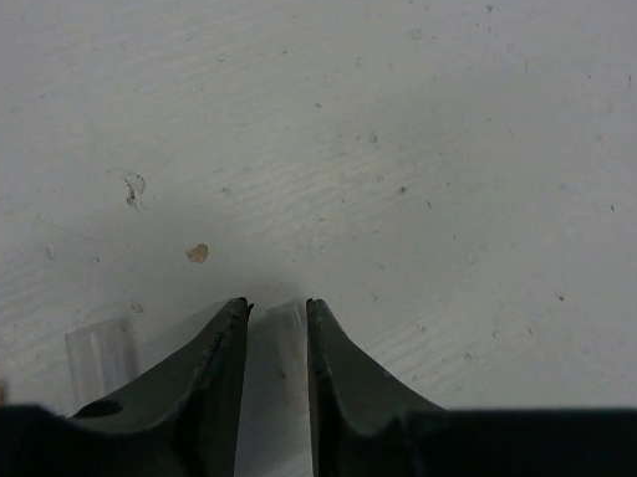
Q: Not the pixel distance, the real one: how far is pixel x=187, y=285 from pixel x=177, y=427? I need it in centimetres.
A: 8.4 centimetres
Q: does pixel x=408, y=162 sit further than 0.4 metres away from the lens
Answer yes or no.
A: no
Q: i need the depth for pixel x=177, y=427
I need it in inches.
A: 2.6 inches
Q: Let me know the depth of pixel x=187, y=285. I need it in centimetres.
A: 14.7 centimetres
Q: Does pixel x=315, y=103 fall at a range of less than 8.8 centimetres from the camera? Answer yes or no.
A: no
